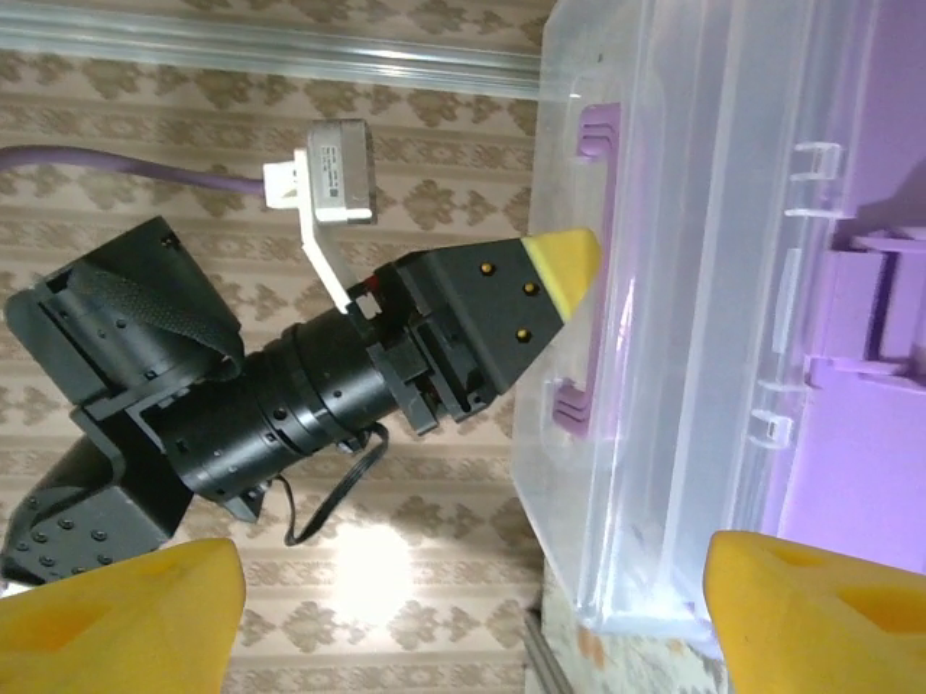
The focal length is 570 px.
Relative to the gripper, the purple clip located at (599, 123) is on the right.
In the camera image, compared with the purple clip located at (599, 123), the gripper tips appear lower.
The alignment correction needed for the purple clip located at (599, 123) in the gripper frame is 5 centimeters to the right and 6 centimeters up.
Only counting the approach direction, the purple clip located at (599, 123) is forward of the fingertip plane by 14 centimeters.
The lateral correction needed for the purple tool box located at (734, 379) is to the right.
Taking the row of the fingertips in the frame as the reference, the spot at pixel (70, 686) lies below it.
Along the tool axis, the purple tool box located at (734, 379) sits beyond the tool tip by 8 centimeters.
